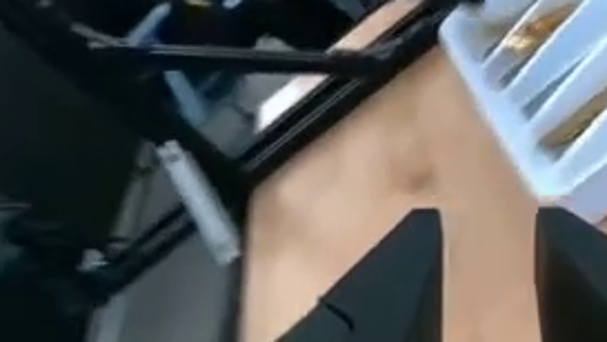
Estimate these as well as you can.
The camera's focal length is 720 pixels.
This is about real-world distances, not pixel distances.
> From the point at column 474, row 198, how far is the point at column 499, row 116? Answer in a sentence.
The Euclidean distance from the point at column 474, row 198 to the point at column 499, row 116 measures 7.0 cm.
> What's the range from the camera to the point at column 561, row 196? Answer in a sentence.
In this image, the depth of the point at column 561, row 196 is roughly 42.5 cm.
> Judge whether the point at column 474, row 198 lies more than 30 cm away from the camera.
Yes
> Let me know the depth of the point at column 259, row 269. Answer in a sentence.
The point at column 259, row 269 is at a depth of 73.2 cm.
